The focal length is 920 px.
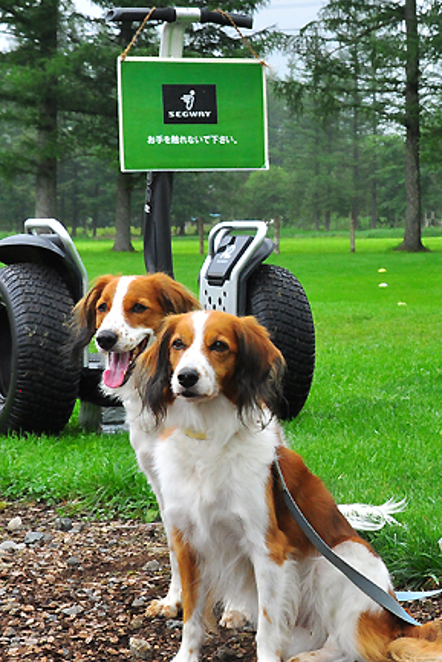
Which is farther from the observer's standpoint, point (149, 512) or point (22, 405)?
point (22, 405)

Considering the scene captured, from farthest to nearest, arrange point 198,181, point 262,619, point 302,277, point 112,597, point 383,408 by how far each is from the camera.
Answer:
point 198,181 > point 302,277 > point 383,408 > point 112,597 > point 262,619

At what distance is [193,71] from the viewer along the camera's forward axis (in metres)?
4.34

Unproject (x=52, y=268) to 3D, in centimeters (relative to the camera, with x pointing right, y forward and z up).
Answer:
(-93, 505, 35)

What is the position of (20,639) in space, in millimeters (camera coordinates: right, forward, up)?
(-611, 2857, -941)

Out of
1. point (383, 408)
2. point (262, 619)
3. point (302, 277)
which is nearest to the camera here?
point (262, 619)

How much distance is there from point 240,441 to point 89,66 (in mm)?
24312

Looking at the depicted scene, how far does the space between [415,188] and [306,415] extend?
21765mm

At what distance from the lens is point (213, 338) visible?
2.40 metres

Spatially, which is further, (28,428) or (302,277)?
(302,277)

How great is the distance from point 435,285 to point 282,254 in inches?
436

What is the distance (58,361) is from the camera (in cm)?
472

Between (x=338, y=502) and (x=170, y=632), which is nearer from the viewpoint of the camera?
(x=170, y=632)

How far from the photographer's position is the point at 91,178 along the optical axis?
202 ft

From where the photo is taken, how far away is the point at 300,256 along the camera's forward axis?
25297mm

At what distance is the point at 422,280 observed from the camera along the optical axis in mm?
16624

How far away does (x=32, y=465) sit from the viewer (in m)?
4.53

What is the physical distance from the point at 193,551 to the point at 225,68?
2.59 m

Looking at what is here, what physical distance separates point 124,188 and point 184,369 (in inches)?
1041

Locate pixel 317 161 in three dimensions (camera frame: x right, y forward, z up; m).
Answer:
(6.61, 62.43, 11.65)

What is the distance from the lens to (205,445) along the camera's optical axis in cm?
253

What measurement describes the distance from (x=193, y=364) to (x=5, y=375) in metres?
3.31

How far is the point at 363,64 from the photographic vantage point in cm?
2582
